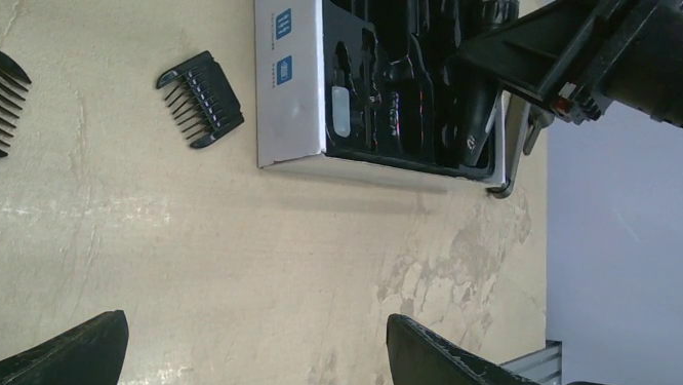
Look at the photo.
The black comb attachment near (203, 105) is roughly 4.2 cm across.
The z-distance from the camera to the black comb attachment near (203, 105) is 26.9 cm.
